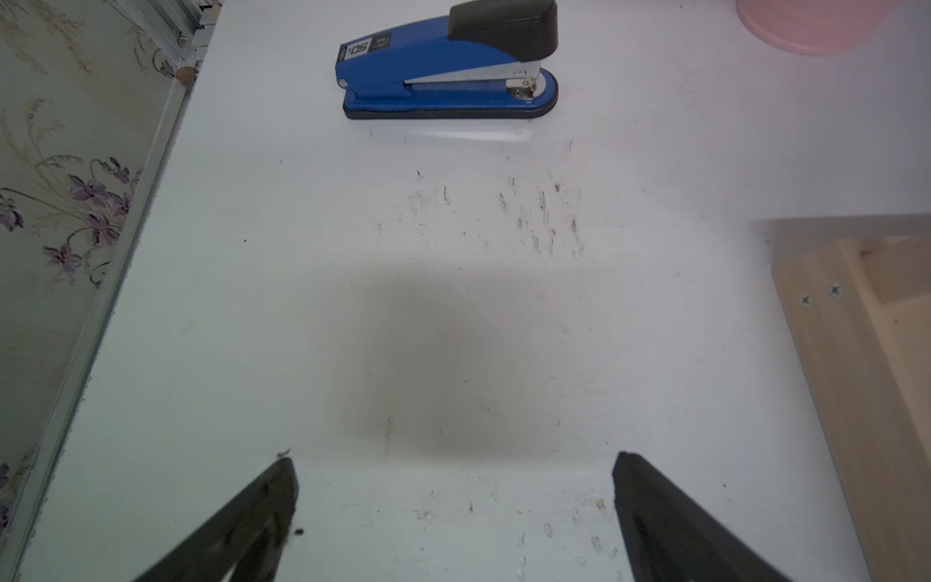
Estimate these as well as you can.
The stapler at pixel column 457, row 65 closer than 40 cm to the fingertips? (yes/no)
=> Yes
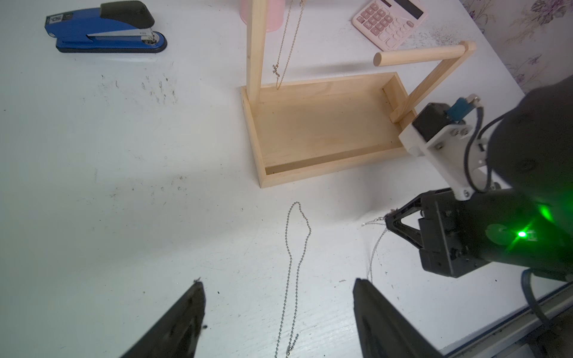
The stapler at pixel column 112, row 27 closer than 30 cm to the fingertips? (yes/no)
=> No
